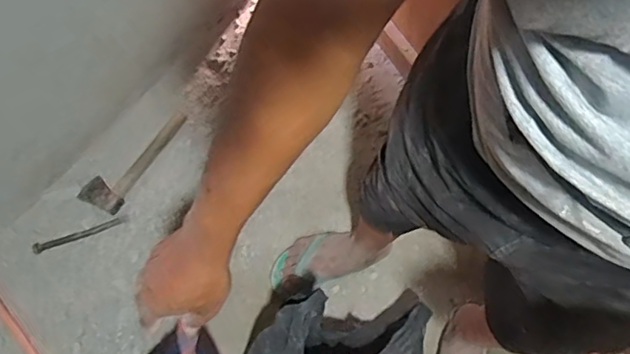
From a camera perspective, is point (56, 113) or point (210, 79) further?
point (210, 79)

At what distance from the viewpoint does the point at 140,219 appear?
127.1 centimetres

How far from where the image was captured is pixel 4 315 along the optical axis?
113.5 cm

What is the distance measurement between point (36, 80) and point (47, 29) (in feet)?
0.38

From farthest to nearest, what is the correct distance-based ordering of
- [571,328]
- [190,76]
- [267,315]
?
[190,76], [267,315], [571,328]

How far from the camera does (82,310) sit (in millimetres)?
1178

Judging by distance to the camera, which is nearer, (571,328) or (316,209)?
(571,328)

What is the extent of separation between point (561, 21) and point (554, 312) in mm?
520

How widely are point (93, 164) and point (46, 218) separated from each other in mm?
165

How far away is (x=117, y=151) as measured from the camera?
1358 mm

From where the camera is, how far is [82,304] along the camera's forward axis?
1183mm

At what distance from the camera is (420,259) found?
1246 millimetres

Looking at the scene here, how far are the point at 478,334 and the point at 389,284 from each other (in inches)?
9.43

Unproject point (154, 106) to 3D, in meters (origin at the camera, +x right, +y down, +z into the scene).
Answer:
(-0.416, -0.184, 1.421)

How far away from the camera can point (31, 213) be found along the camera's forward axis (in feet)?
4.13

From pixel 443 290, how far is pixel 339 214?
0.932 ft

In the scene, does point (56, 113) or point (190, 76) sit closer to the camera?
point (56, 113)

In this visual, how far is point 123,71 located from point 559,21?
1.27 meters

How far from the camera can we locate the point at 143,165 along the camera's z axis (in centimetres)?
132.5

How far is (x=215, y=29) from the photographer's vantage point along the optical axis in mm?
1498

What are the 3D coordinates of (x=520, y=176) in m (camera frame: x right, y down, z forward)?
(0.140, -0.001, 0.374)

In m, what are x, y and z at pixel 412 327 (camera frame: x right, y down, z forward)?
(0.175, 0.271, 0.991)

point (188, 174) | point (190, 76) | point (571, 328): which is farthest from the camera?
point (190, 76)
